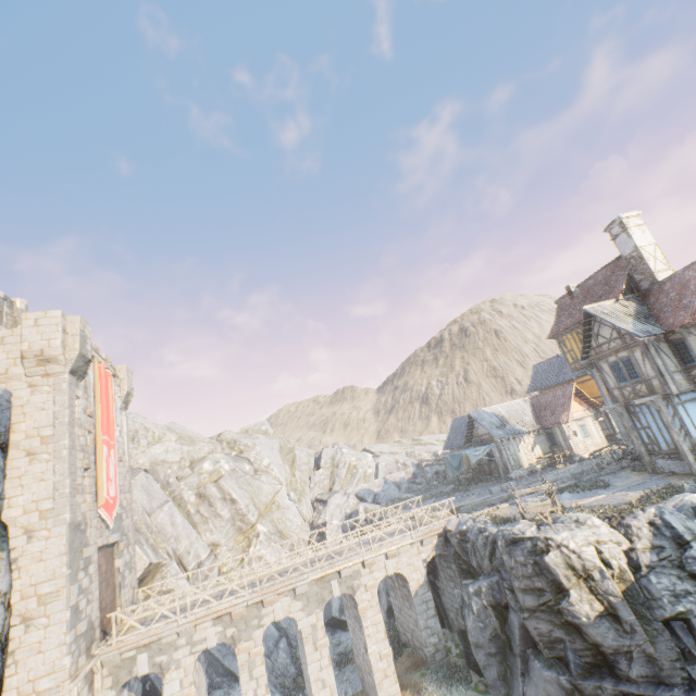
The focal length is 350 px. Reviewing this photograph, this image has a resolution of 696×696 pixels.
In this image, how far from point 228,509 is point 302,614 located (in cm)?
1727

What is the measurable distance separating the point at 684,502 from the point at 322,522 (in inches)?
1133

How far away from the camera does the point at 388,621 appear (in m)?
24.8

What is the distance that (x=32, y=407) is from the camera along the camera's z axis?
49.9 ft

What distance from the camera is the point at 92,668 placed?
558 inches

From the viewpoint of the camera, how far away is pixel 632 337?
19.2m

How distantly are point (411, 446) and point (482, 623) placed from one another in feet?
129

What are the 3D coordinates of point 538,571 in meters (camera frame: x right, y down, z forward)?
(7.54, 8.83, 13.75)

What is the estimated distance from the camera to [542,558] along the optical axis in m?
13.4

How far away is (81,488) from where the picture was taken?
15.6m

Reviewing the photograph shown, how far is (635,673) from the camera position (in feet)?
37.3

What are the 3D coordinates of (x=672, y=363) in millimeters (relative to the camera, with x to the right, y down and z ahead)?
(16893, 821, 18109)

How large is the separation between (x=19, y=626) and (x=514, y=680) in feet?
63.8

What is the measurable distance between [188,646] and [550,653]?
15.2m

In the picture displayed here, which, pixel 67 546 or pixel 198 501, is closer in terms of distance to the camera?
pixel 67 546

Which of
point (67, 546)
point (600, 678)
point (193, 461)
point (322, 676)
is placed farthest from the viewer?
point (193, 461)

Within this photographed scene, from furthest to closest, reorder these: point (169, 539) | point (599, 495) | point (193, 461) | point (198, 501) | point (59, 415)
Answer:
point (193, 461), point (198, 501), point (169, 539), point (599, 495), point (59, 415)

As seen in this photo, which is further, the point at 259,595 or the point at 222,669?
the point at 222,669

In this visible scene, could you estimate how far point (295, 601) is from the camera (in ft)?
56.6

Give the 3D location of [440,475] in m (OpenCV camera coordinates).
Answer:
(10.85, 14.92, 40.62)

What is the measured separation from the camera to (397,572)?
2003 centimetres

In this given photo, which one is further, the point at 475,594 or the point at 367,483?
the point at 367,483

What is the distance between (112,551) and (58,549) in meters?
5.78
